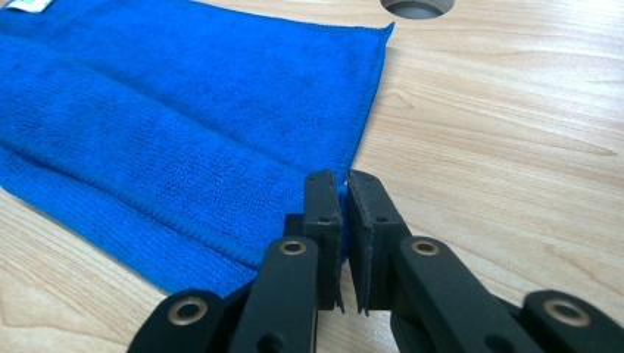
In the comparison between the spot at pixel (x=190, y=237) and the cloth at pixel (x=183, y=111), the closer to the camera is the spot at pixel (x=190, y=237).
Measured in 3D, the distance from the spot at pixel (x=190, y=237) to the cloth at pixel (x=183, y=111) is 85 mm.
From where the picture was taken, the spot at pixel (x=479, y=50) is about 187 mm away.
